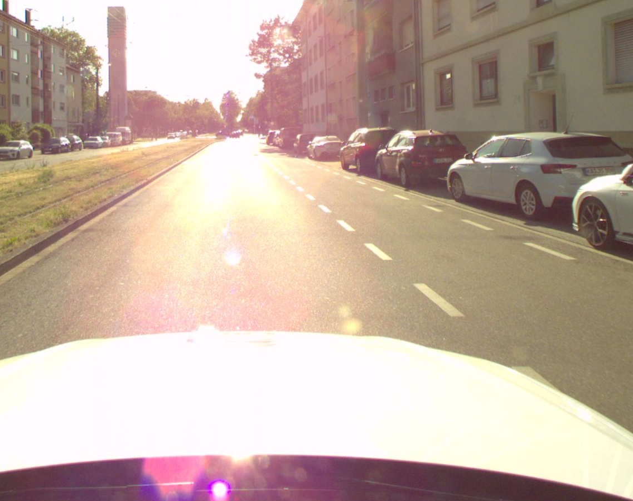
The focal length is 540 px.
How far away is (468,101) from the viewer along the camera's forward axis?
826 inches

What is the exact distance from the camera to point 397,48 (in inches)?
1105

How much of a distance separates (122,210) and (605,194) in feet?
28.3

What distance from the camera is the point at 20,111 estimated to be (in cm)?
5940

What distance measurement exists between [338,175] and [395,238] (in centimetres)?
1304

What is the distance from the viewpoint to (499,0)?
58.4 ft

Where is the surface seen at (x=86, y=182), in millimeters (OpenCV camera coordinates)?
(-7132, -1931, 15797)

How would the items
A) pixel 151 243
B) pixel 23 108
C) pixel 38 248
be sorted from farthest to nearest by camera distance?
pixel 23 108 → pixel 151 243 → pixel 38 248

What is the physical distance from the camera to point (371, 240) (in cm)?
844

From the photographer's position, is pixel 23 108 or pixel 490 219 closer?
pixel 490 219

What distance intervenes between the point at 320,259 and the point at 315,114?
5113 centimetres

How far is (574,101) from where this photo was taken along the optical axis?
1498 cm

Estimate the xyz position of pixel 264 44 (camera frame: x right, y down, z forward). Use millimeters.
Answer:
(-7196, -28162, 72198)

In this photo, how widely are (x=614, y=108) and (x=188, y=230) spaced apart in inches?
418

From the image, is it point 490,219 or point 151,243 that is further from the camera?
point 490,219

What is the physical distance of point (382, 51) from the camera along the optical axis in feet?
100

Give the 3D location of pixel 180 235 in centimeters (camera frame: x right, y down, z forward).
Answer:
(-219, -21, 852)

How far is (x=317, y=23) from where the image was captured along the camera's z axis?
5189cm

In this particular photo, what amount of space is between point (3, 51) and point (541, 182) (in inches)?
2461

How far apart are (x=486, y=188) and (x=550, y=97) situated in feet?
23.8

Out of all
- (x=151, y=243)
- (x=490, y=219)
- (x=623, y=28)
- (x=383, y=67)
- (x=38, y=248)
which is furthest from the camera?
(x=383, y=67)

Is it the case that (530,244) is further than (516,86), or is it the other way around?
(516,86)

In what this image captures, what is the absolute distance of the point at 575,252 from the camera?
7.81m
